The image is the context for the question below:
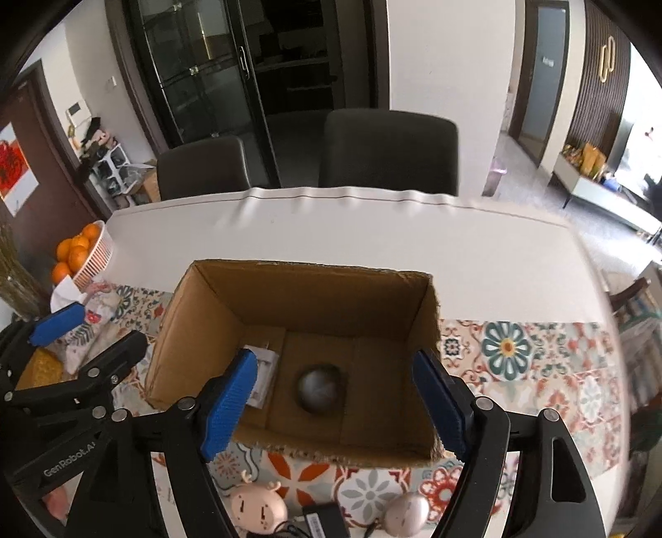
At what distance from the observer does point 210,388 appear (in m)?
0.082

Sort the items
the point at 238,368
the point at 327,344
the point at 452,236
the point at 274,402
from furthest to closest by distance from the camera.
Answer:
the point at 452,236 → the point at 327,344 → the point at 274,402 → the point at 238,368

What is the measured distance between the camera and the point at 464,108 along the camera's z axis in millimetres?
918

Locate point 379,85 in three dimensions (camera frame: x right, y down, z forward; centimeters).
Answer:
(21.1, -93.3, 91.3)

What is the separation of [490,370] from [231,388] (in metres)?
0.333

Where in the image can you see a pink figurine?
(259,511)

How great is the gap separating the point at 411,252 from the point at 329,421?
292 millimetres

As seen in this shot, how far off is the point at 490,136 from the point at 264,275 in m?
1.416

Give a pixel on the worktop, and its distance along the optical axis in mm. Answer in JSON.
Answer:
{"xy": [372, 232], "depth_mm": 447}

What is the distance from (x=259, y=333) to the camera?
33.8cm

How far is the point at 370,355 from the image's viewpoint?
312 millimetres

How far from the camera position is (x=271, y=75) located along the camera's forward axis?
7.420ft

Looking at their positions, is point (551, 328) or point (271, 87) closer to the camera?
point (551, 328)

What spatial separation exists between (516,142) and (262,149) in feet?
10.096

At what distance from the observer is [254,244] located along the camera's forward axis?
0.459m

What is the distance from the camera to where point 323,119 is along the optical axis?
2.570 m

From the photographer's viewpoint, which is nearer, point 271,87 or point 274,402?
point 274,402

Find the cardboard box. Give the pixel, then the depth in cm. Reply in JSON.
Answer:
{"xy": [298, 306], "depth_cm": 27.8}

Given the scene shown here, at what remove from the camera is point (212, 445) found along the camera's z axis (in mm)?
63

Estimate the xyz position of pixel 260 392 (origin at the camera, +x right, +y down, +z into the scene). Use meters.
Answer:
(-0.091, 0.132, 0.285)
